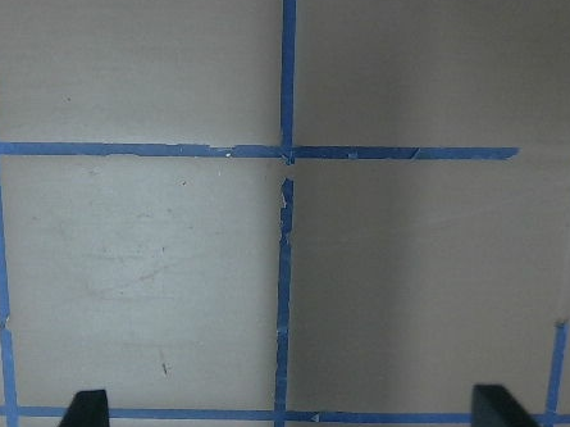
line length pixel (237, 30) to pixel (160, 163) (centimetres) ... 12.1
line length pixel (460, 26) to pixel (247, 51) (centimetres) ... 16.4
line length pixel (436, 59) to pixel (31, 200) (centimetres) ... 34.3
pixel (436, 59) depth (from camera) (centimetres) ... 46.6
